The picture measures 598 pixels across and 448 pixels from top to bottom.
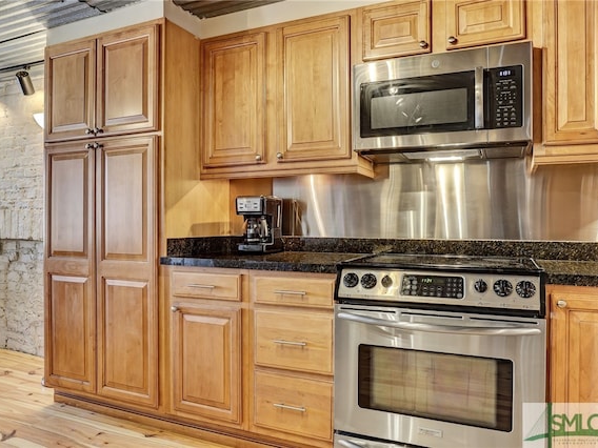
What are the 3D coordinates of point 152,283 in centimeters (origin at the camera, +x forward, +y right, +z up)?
(259, -83, -34)

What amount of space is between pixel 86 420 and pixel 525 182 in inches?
111

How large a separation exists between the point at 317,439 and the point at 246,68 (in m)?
2.04

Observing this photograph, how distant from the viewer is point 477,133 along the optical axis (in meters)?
2.12

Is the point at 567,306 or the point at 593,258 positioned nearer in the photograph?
the point at 567,306

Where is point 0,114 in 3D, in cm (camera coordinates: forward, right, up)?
(424, -277, 102)

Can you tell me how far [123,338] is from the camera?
105 inches

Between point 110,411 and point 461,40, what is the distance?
2.84m

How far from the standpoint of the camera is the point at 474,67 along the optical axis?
212cm

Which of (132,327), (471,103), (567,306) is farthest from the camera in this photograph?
(132,327)

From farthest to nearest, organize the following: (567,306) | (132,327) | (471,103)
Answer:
(132,327)
(471,103)
(567,306)

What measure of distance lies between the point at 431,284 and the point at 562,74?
1.12m

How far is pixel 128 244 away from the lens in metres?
2.66

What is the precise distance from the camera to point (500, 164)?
8.20ft

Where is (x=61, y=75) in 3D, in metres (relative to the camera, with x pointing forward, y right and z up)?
(2.91, -1.51, 0.95)

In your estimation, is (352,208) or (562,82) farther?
(352,208)

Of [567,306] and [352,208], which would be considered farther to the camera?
[352,208]

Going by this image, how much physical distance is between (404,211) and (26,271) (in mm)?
3422

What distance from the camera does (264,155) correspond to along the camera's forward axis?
2.67 metres

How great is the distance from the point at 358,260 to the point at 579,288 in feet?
2.97

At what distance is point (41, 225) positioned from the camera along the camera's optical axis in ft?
12.9

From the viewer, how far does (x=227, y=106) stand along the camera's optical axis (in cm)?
275

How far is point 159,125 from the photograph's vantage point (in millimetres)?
2569
